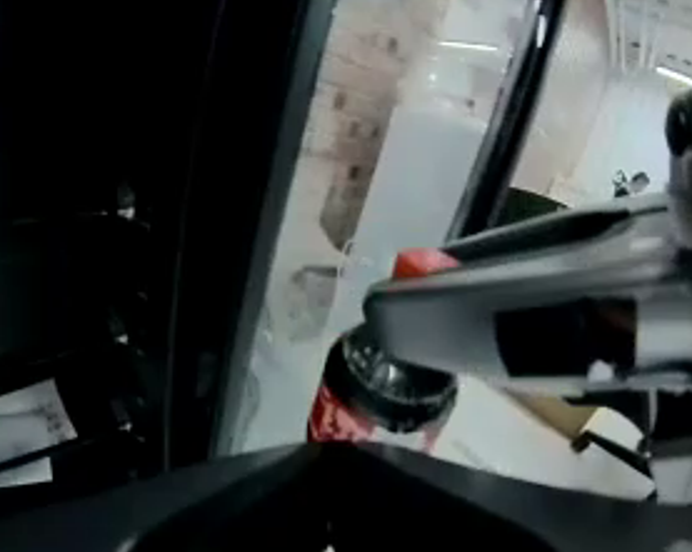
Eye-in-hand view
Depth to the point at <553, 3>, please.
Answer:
0.365 metres.
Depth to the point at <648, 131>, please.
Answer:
3.668 metres.
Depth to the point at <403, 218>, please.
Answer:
0.406 metres.
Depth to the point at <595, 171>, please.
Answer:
3.991 metres.
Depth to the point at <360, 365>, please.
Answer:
0.135 metres.
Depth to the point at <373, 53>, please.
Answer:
0.261 metres.
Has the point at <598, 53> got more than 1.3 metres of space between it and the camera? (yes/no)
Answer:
Yes.
